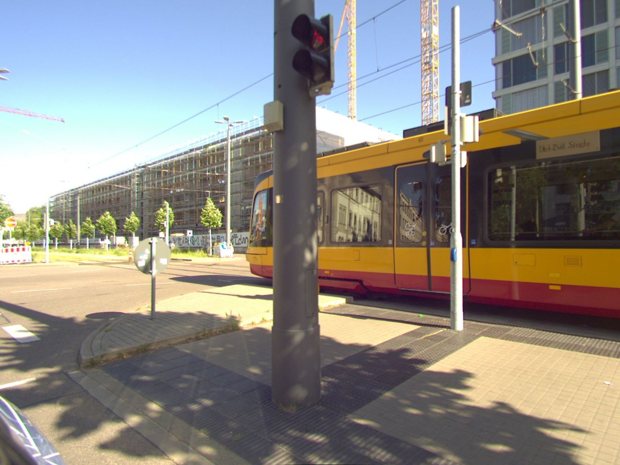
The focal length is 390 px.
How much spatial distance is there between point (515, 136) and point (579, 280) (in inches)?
89.4

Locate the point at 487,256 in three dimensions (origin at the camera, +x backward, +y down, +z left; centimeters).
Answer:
(-616, 38, -289)

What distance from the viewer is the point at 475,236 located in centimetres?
655

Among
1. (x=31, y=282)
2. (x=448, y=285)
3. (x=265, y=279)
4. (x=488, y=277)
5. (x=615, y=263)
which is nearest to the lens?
(x=615, y=263)

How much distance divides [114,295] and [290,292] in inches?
188

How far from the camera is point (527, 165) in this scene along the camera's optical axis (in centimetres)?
579

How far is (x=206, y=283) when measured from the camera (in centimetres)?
1357

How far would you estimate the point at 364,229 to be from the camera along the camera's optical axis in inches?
320

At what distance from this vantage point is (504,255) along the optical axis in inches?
236

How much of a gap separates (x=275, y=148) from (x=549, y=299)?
4687 mm

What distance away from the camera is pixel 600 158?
5087mm

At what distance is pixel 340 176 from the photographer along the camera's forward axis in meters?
8.70

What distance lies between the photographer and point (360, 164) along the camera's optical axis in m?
8.24

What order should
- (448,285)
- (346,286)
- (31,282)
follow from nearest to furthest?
(448,285) < (346,286) < (31,282)

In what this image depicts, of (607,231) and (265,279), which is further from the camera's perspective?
(265,279)

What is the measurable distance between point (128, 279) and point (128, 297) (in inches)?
249

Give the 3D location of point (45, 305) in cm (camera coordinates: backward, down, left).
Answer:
(-929, 165, 615)

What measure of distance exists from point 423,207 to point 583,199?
252 centimetres

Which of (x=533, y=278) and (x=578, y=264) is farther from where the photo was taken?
(x=533, y=278)

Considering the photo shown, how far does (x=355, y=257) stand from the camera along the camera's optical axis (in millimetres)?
8236

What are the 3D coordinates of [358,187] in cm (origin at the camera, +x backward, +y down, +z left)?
(-826, -94, -105)

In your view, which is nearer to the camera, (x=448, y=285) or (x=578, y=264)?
(x=578, y=264)

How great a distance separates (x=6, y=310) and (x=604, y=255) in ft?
36.9
